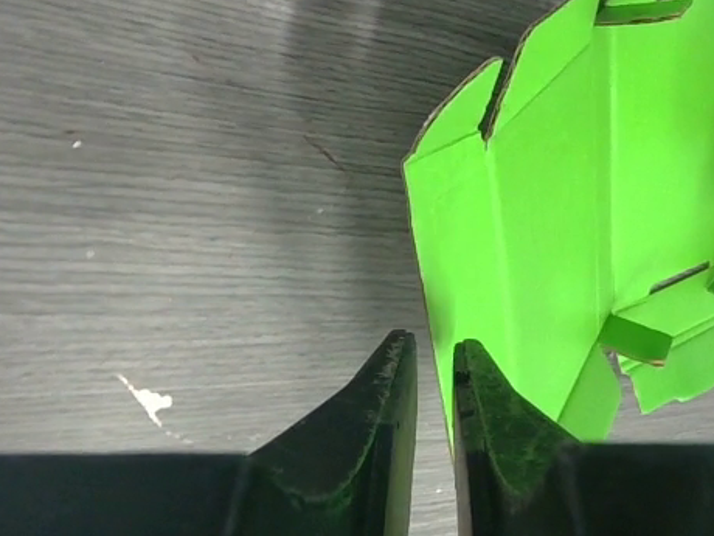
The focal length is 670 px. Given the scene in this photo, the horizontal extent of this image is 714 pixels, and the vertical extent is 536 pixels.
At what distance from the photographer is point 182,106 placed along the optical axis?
0.600 ft

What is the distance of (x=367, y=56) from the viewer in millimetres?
194

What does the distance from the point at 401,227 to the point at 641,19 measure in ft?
0.339

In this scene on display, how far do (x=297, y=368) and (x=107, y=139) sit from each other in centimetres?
9.5

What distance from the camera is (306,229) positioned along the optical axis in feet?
0.691

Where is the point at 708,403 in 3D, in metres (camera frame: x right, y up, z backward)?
(0.186, -0.072, -0.334)

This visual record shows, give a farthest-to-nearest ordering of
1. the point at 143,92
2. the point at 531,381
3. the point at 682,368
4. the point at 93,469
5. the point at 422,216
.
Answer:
the point at 682,368 > the point at 531,381 > the point at 143,92 > the point at 422,216 > the point at 93,469

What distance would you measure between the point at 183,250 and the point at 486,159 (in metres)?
0.095

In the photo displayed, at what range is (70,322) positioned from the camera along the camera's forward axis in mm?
198

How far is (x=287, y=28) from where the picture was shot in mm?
183

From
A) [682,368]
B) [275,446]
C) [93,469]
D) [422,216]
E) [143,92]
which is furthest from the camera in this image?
[682,368]

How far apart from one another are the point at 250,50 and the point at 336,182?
0.150 ft

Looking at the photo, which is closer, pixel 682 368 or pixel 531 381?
pixel 531 381

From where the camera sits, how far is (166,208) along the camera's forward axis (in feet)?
0.634

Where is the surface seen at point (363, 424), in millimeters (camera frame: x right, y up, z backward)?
(1, -21, -91)

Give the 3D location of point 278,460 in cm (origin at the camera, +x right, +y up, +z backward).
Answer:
(-0.9, -2.2, -8.0)

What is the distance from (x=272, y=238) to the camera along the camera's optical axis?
20.8 cm

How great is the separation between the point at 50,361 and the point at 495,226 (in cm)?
13.1

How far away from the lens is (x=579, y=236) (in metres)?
0.221

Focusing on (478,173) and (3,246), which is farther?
(3,246)

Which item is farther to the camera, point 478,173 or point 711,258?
point 711,258

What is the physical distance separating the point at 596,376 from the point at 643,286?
0.050 m

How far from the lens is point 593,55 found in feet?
0.680
